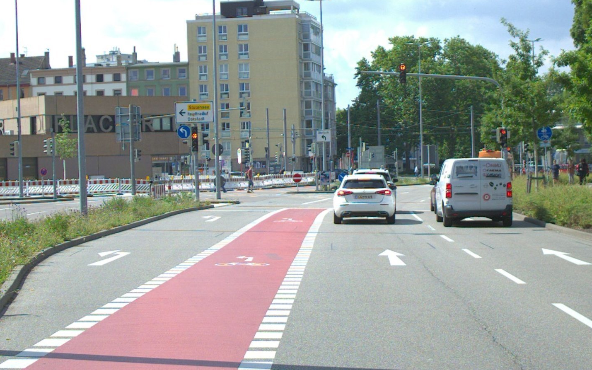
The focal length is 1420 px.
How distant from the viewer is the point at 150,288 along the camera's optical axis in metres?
18.4

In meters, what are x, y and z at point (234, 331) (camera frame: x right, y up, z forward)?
(-0.58, -1.38, 13.40)

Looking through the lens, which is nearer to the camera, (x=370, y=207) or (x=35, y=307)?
(x=35, y=307)

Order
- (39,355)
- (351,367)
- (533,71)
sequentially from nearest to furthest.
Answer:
1. (351,367)
2. (39,355)
3. (533,71)

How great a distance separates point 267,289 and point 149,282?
1914 millimetres

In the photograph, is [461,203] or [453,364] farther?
[461,203]

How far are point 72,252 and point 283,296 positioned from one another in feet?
32.7

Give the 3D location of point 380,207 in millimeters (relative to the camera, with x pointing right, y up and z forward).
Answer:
(2410, -640, 40706)

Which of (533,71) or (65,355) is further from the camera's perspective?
(533,71)

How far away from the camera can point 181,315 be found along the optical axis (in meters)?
14.9

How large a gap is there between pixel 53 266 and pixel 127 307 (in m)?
7.15

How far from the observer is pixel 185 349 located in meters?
12.1

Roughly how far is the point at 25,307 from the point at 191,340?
364 centimetres

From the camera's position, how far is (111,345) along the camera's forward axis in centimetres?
1221

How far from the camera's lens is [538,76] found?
155 ft

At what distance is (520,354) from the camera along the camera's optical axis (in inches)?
466

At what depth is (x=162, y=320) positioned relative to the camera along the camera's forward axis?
565 inches

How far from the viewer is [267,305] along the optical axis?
16032 millimetres

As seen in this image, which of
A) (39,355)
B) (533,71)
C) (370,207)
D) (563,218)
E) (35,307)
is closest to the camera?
(39,355)

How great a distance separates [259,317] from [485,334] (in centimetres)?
264

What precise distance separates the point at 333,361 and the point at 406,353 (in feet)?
2.60

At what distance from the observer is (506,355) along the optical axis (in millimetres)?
11743

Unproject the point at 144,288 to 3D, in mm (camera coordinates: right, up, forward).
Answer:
(-1954, -1336, 18279)
